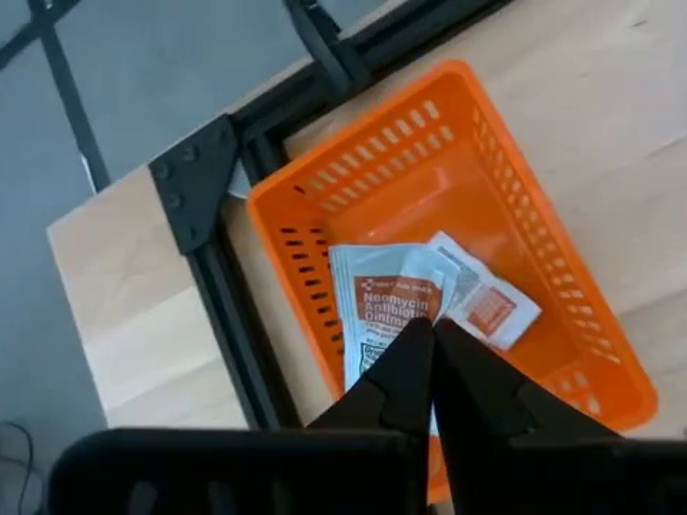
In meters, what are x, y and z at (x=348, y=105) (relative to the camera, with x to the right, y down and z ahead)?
(0.003, -0.082, 0.251)

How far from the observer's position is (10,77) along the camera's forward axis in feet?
4.10

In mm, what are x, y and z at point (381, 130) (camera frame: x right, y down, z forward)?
(17, -55, 203)

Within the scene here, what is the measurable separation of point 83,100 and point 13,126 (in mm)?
238

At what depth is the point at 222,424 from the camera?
10.81 inches

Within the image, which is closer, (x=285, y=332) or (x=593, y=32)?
(x=593, y=32)

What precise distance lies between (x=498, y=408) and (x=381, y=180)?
0.19 meters

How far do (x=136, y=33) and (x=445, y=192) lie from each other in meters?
1.12

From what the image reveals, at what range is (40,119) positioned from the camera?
3.953ft

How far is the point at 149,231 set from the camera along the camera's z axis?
301 millimetres

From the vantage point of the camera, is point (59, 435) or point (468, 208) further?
point (59, 435)

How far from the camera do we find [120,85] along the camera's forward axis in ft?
3.65

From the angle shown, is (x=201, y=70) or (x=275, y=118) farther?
(x=201, y=70)

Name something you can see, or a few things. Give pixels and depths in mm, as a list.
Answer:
- orange basket [488, 215]: 225 mm

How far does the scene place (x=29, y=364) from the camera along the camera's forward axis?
3.883 ft

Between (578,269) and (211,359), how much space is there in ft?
0.69

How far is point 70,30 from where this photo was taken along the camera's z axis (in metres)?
1.18

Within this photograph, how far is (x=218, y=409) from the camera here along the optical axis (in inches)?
10.90
